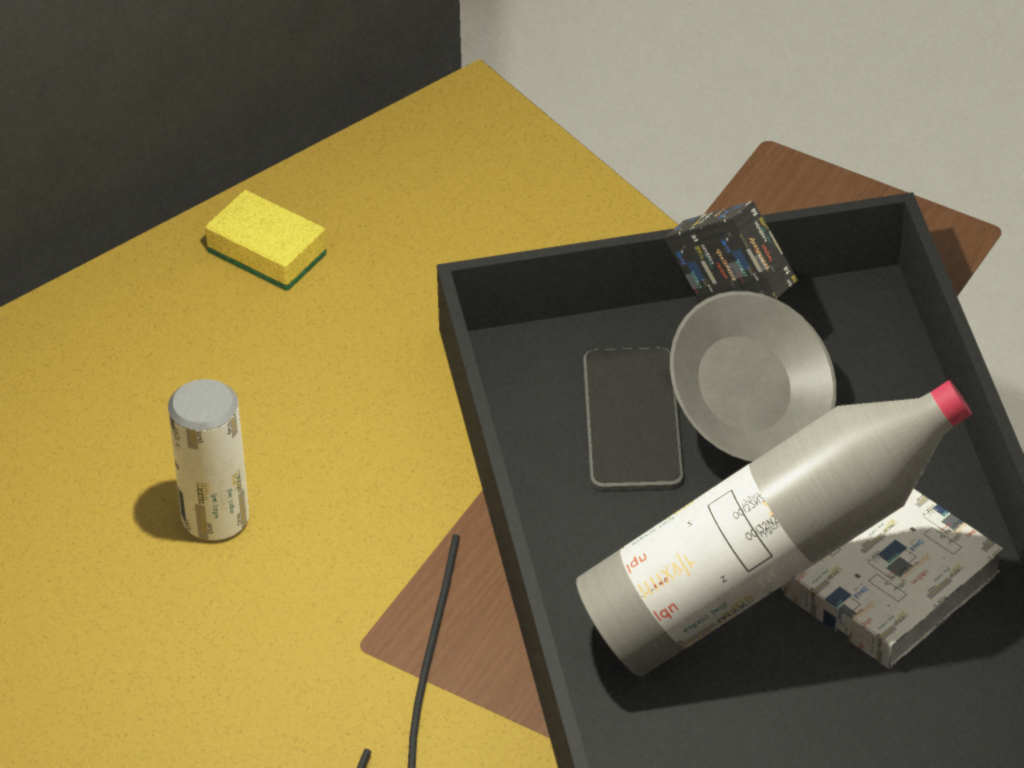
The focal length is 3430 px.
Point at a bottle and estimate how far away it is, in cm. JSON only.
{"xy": [764, 525], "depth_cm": 248.3}
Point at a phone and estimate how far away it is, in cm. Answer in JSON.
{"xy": [632, 420], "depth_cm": 274.0}
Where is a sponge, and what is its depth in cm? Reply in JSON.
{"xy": [266, 240], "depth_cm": 286.0}
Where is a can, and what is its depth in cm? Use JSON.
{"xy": [209, 459], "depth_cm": 260.0}
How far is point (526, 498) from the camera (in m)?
2.694
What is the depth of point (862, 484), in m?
2.470
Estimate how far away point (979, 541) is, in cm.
262.1
